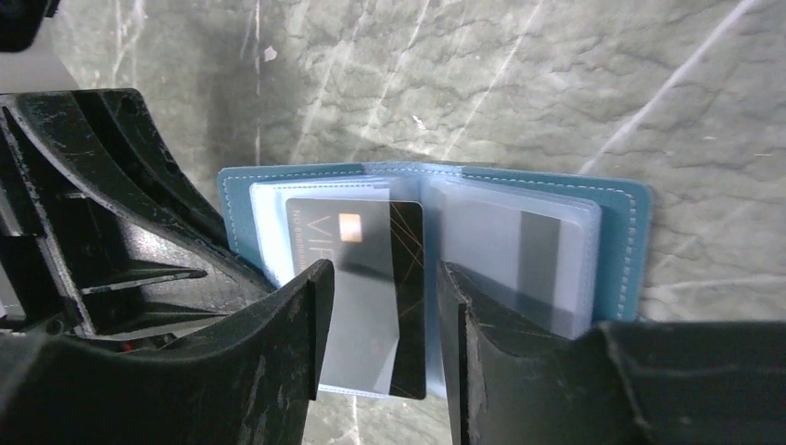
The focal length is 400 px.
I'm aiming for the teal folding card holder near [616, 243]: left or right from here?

Right.

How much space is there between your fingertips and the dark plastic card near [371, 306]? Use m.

0.018 m.

